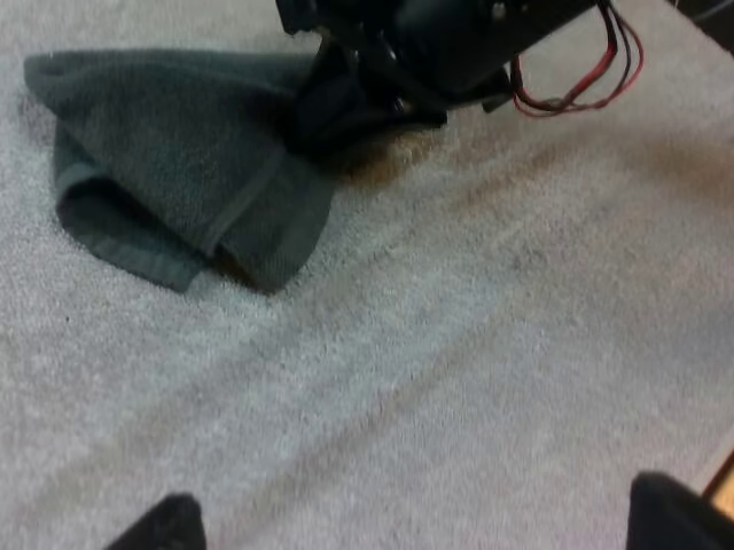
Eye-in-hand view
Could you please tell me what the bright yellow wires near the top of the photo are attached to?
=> The wires near the top are actually red and black rather than bright yellow, and they run beside a black mechanical device.
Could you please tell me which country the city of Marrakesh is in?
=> Marrakesh is in Morocco.
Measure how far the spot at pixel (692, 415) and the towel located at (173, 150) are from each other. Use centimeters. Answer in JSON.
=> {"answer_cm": 30.3}
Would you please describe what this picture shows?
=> A dark grey-green folded cloth lies on a pale, textured surface beside a black mechanical device with red and black wires, with dark blurry shapes at the bottom edge.
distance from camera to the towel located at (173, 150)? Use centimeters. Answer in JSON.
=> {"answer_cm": 34.0}
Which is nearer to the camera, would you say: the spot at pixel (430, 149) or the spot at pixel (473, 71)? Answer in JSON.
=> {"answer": "spot at pixel (473, 71)"}
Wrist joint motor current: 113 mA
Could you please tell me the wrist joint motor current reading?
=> 113 mA
